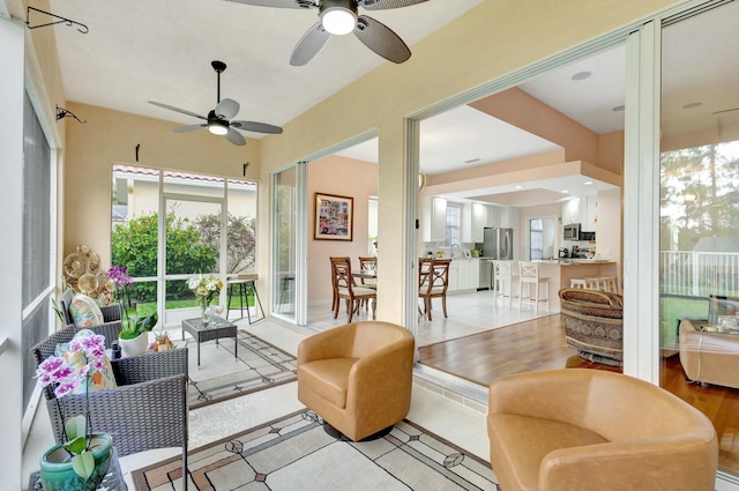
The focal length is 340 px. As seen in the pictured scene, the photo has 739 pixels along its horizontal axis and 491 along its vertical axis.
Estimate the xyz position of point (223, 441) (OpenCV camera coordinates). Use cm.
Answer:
(-92, 124, 218)

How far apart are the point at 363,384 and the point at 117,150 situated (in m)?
4.88

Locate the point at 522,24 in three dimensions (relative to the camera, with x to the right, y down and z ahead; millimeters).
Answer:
(1073, -1547, 2420)

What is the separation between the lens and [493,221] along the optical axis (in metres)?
9.41

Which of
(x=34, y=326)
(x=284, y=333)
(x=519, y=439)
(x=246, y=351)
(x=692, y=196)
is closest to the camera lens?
(x=519, y=439)

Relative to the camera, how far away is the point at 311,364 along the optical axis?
8.19 feet

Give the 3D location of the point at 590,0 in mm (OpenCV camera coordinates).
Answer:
(1348, -1493, 2104)

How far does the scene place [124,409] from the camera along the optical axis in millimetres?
1601

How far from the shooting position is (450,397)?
2775 millimetres

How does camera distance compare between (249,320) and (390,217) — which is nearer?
(390,217)

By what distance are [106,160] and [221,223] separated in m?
1.73

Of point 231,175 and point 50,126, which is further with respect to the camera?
point 231,175

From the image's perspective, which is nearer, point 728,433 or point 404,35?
point 728,433

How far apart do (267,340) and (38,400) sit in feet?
7.24

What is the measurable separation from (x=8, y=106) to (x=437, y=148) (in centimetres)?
530

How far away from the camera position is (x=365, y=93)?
12.5 feet

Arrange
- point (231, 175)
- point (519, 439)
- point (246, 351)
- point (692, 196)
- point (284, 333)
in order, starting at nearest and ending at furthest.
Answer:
point (519, 439)
point (692, 196)
point (246, 351)
point (284, 333)
point (231, 175)

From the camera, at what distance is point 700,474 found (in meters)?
1.12

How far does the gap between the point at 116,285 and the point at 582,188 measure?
7.55 m

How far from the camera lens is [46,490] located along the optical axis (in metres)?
1.17

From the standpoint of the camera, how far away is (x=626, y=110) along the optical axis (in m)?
1.99

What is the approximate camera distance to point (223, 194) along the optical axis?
19.1 feet

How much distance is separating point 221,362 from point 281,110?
339cm
